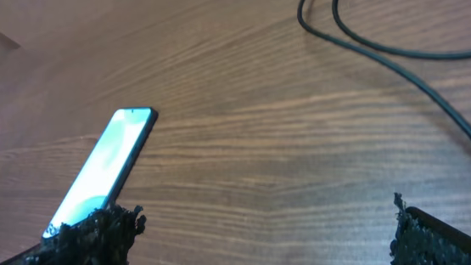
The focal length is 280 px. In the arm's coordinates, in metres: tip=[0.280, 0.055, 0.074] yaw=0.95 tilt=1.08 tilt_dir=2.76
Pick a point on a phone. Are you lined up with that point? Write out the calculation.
Phone: at (101, 178)
Spot straight below the gripper: (328, 256)
Error right in the image ~ -0.226 m
Error up in the image ~ 0.083 m
Image right, in the arm's axes = (cos(yaw), sin(yaw)) = (cos(0.95), sin(0.95)) = (0.582, 0.813)
Image up, in the arm's axes = (-sin(yaw), cos(yaw)) = (-0.813, 0.582)
Move = error right * image right + error up * image up = -0.226 * (0.582, 0.813) + 0.083 * (-0.813, 0.582) = (-0.199, -0.135) m
Target = tip + move = (0.280, 0.055) + (-0.199, -0.135) = (0.081, -0.080) m
Distance to move = sqrt((-0.199)**2 + (-0.135)**2) = 0.240 m
Lined up (within 0.02 m)? 0.240 >= 0.02, so no
